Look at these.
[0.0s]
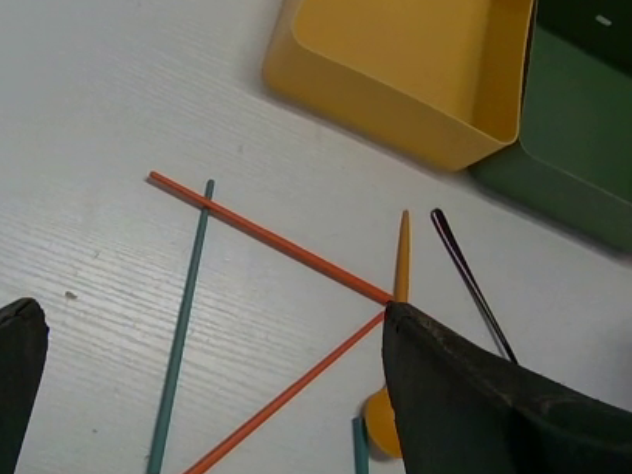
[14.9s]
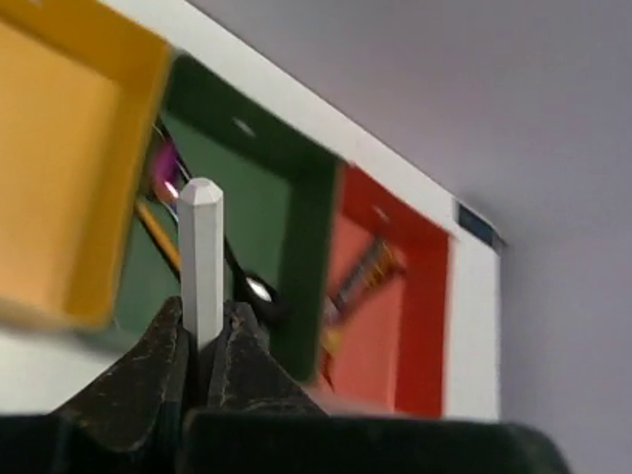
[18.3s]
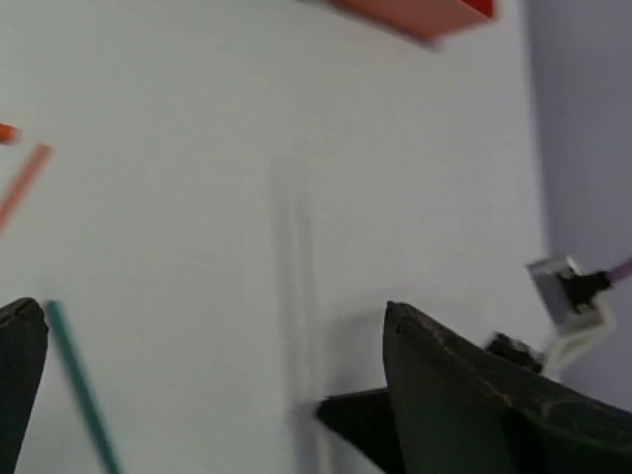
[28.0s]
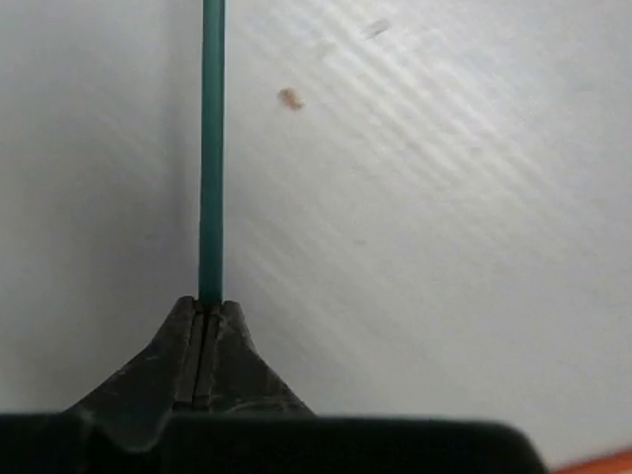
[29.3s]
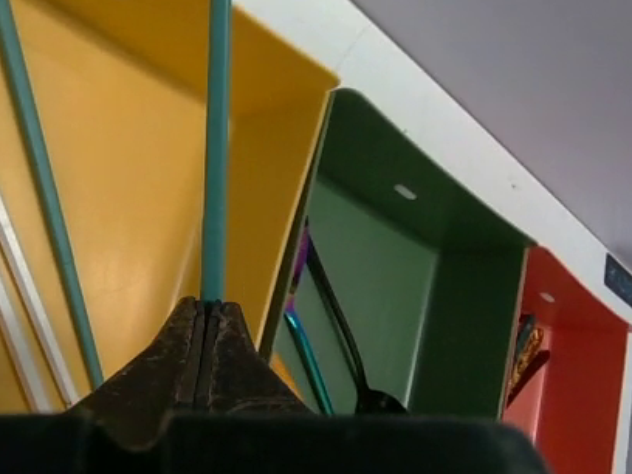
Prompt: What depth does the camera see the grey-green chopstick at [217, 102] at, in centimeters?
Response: 16.2

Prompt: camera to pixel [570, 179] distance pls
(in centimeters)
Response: 52.8

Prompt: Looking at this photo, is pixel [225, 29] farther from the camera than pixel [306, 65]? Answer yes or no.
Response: No.

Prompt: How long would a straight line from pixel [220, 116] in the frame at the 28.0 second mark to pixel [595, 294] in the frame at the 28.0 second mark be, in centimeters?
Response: 11.8

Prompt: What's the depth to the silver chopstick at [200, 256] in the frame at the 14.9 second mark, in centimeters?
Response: 10.4

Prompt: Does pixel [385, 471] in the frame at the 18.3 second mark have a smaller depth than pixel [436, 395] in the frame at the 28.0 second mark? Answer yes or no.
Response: No.

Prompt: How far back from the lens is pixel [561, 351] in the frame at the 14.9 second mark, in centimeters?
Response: 83.8

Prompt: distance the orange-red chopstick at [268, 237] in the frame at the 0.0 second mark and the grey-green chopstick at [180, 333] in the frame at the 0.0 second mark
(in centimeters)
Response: 8.8

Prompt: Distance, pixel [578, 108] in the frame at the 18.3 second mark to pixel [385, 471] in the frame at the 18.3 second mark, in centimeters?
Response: 60.3

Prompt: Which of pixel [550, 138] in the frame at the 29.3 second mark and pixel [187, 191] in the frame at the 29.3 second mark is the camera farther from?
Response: pixel [550, 138] in the frame at the 29.3 second mark

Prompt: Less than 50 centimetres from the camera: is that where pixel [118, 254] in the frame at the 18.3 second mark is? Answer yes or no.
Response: Yes.

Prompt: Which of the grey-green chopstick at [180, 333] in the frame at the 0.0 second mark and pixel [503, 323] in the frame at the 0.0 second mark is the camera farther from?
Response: pixel [503, 323] in the frame at the 0.0 second mark

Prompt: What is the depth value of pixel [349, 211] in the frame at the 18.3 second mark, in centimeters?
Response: 47.2

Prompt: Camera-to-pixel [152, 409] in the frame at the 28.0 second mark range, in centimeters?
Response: 7.8

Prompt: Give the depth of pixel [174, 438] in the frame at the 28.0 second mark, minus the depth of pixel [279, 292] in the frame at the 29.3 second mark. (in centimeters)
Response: -19.2

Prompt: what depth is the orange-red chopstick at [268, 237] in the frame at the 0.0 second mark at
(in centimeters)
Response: 40.5

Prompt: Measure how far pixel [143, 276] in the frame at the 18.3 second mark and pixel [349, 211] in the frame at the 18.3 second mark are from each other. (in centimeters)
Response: 19.6

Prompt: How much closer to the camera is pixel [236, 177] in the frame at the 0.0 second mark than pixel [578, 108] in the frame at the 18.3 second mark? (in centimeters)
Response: 39.5

